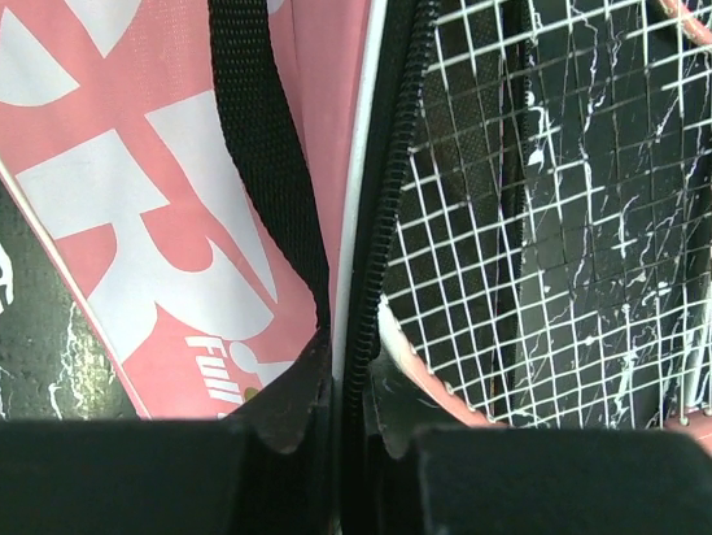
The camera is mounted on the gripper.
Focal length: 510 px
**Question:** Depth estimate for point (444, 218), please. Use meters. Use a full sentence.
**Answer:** From the lens, point (444, 218) is about 0.258 m away.

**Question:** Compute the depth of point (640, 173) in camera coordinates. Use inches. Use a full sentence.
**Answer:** Point (640, 173) has a depth from the camera of 11.2 in.

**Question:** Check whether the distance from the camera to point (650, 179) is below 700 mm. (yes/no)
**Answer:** Yes.

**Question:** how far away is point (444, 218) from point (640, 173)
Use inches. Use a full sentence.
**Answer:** The distance from point (640, 173) to point (444, 218) is 4.8 in.

